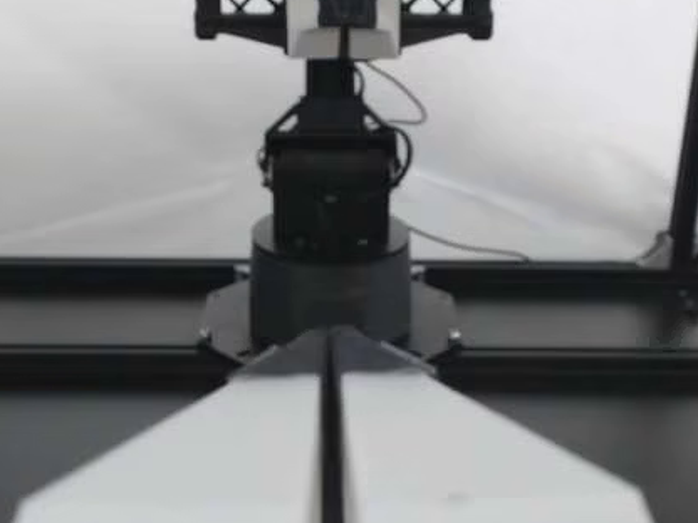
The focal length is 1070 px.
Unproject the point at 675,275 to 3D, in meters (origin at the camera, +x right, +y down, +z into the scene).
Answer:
(0.279, 0.012, 0.917)

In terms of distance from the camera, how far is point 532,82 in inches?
36.78

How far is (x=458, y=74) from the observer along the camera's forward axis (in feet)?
3.05

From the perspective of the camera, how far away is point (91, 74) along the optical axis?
0.93m

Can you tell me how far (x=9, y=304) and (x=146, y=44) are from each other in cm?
24.8

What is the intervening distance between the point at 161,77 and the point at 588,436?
477mm

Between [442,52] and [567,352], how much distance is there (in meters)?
0.30

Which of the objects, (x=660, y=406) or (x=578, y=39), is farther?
(x=578, y=39)

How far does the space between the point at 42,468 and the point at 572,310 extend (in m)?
0.44

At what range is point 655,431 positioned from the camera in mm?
709

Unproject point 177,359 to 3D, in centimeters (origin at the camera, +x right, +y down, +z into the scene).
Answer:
(-12.4, 7.1, 76.9)

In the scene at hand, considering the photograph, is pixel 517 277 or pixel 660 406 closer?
pixel 660 406

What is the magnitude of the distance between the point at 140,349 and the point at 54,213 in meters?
0.26

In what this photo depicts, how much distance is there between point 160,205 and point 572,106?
37.8 centimetres

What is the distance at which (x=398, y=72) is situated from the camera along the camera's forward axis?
3.043 feet

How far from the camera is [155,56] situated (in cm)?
92.0

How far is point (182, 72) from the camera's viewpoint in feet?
3.04

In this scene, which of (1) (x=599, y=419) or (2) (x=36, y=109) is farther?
(2) (x=36, y=109)

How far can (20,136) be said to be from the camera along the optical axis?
94.8 centimetres

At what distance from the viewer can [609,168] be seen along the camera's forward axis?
0.97 metres

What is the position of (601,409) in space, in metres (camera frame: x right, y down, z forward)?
(0.173, 0.102, 0.732)
